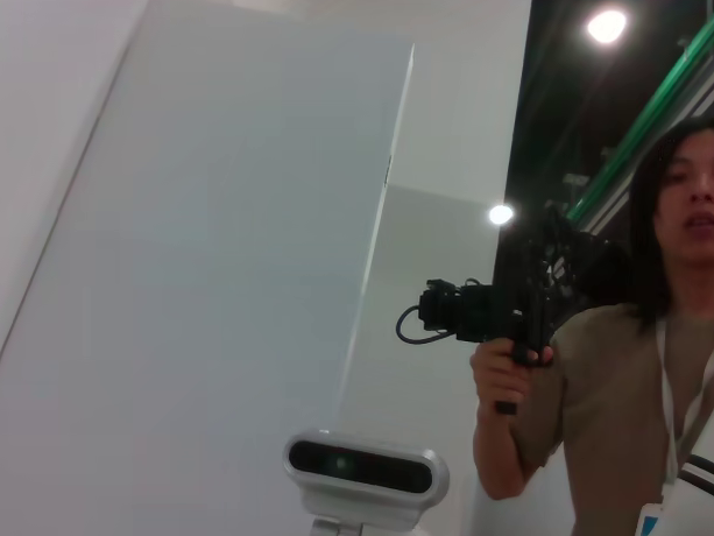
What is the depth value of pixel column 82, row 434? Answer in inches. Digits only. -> 30.4
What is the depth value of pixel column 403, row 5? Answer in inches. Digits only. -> 93.0
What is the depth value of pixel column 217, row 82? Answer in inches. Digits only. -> 38.5
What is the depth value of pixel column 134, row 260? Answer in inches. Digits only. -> 33.8
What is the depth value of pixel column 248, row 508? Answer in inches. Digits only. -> 29.9
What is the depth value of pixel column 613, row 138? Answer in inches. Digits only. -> 171.0
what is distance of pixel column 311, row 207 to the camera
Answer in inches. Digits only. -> 35.8
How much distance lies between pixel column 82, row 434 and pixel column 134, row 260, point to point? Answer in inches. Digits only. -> 8.3
